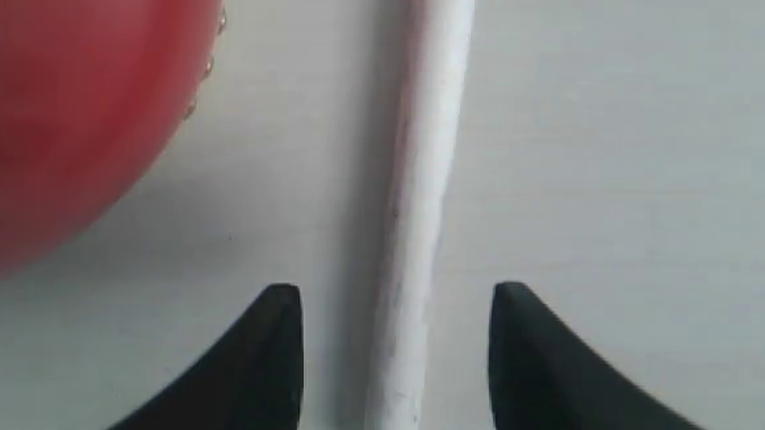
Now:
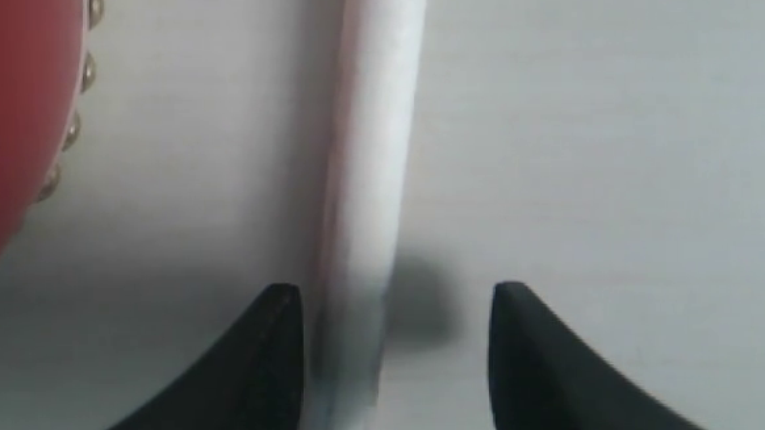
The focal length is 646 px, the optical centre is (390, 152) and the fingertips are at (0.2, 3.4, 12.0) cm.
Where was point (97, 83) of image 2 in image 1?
[227, 31]
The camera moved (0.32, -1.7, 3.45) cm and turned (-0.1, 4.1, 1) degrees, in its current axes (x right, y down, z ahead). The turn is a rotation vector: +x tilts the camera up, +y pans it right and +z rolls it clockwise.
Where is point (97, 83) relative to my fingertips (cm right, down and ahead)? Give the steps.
Match in image 1: (227, 31)
Lens distortion: small
With the camera's turn undone = (227, 31) rotated by (0.1, -4.1, -1) degrees = (175, 31)
Disparity in x = 175 - 97 = 78 px
Pixels from centre = 175 - 390 = -215 px
Depth = (focal length · move right - pixels from centre · move ahead) / disparity = (646 · 0.32 - (-215) · 3.45) / 78 = (206.72 - (-741.75)) / 78 = 948.47 / 78 = 12.2 cm
Right of the camera = (x - centre x) · depth / focal length = (97 - 390) · 12.2 / 646 = -5.5 cm
Down from the camera = (y - centre y) · depth / focal length = (83 - 152) · 12.2 / 646 = -1.3 cm
Offset = (right, down, depth) - fingertips = (-5.5, -1.3, 12.2) - (0.2, 3.4, 12.0) = (-5.7, -4.7, 0.2) cm
If I closed now, would that point be between the fingertips? no
